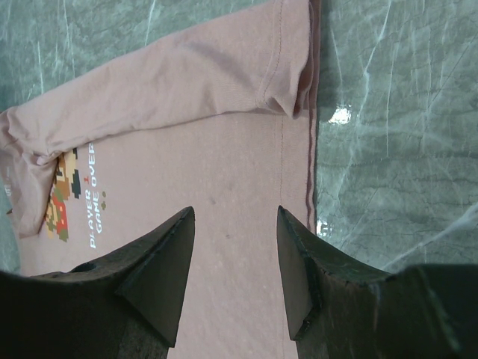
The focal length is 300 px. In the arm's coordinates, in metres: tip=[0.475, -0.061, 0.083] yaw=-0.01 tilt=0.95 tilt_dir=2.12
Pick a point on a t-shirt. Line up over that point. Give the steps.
T-shirt: at (198, 120)
Where the gripper would land: (294, 196)
Gap right in the image ≈ -0.089 m
Gap up in the image ≈ 0.055 m
Image right, in the arm's axes = (cos(yaw), sin(yaw)) = (cos(-0.01), sin(-0.01)) = (1.000, -0.010)
Image up, in the arm's axes = (-sin(yaw), cos(yaw)) = (0.010, 1.000)
Move = gap right × image right + gap up × image up = -0.089 × (1.000, -0.010) + 0.055 × (0.010, 1.000) = (-0.088, 0.056) m
Target = tip + move = (0.475, -0.061) + (-0.088, 0.056) = (0.387, -0.005) m
Length of the move = √((-0.088)² + 0.056²) = 0.104 m
Already lined up (within 0.02 m)? 0.104 ≥ 0.02, so no
